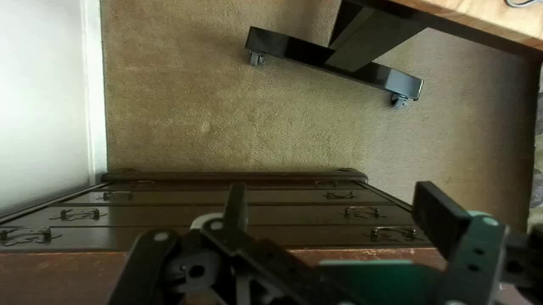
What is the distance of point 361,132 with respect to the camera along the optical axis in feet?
3.916

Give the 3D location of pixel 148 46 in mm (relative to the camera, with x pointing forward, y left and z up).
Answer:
(1120, 449, 389)

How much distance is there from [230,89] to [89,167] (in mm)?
559

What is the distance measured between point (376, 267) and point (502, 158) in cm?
143.6

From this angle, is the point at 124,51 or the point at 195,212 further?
the point at 124,51

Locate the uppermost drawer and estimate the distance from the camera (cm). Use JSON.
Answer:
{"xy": [93, 238], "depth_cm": 46.7}

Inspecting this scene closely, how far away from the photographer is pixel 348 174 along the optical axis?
3.721 ft

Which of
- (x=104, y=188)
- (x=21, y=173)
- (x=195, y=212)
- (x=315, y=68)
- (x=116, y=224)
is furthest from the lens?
(x=315, y=68)

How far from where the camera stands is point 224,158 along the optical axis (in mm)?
1165

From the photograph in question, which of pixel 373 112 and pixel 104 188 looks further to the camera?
pixel 373 112

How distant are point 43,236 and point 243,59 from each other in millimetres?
856

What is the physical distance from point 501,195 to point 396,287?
145.6 cm

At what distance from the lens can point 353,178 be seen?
1114 millimetres

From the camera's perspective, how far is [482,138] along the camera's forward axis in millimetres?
1224

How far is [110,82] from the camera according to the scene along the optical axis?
1.125 m

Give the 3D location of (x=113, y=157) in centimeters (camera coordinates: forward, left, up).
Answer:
(114.7, 58.9, -1.2)

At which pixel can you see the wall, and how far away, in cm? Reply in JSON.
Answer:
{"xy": [43, 106], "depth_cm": 84.5}

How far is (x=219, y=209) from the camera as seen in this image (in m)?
0.680

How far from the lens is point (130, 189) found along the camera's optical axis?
905 mm
